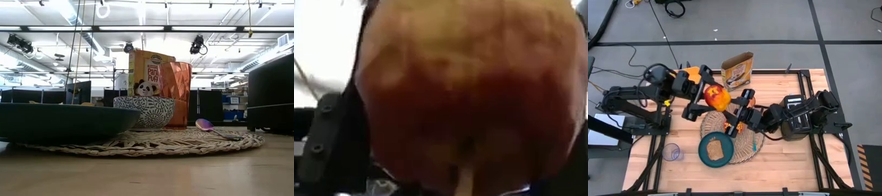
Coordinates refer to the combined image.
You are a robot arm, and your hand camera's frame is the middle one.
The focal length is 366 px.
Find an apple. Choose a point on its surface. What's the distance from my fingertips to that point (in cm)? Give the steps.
Where the fingertips would meet: pixel (482, 192), depth ≈ 10.9 cm
Apple: pixel (472, 77), depth ≈ 8.7 cm
Ahead = object depth − fingertip depth = 8.7 − 10.9 = -2.2 cm
Right of the fingertips ≈ -0.4 cm
Down from the fingertips ≈ -3.1 cm
Straight-line distance = √(ahead² + right² + down²) = √((-2.2)² + (-0.4)² + (-3.1)²) = 3.8 cm
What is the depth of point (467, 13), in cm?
9.1
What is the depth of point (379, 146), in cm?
10.5
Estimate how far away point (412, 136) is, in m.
0.097
